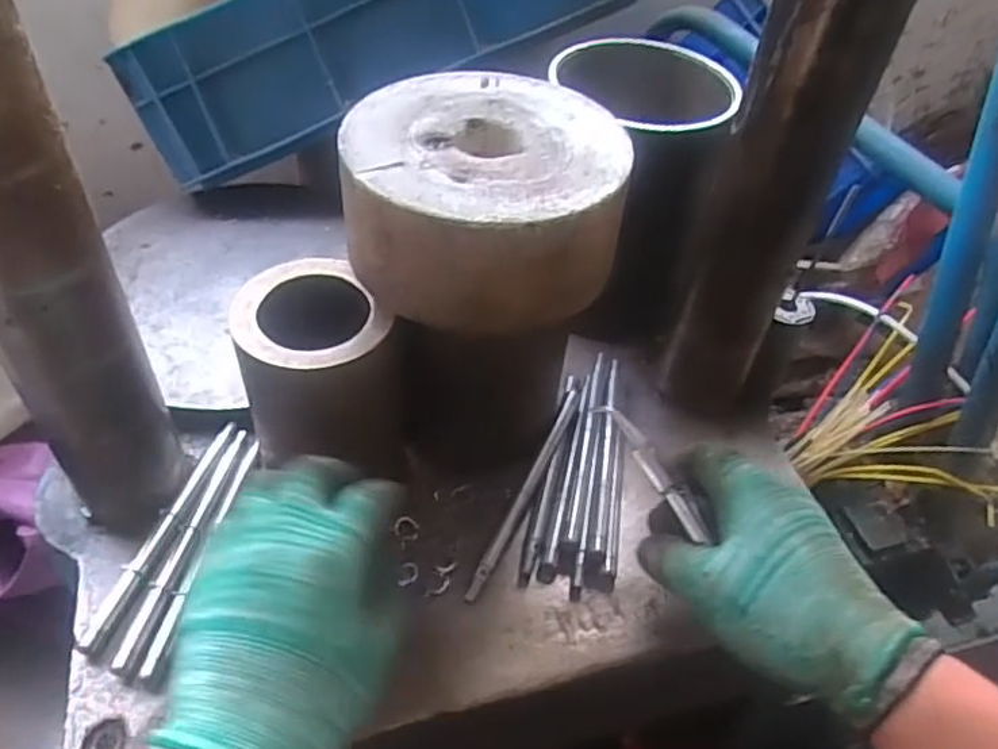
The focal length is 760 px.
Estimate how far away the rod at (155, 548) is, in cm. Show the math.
Edge pixels: (234, 424), (84, 653)
True size ≈ 16.5 cm
Apparent size = √((234 − 84)² + (653 − 424)²) = 274 px
Distance = focal length × true size ÷ apparent size = 760 × 16.5 ÷ 274 = 45.8 cm
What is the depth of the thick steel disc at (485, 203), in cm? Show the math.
Edge pixels: (338, 171), (632, 171)
True size ≈ 15.6 cm
Apparent size = 632 − 338 = 294 px
Distance = focal length × true size ÷ apparent size = 760 × 15.6 ÷ 294 = 40.3 cm
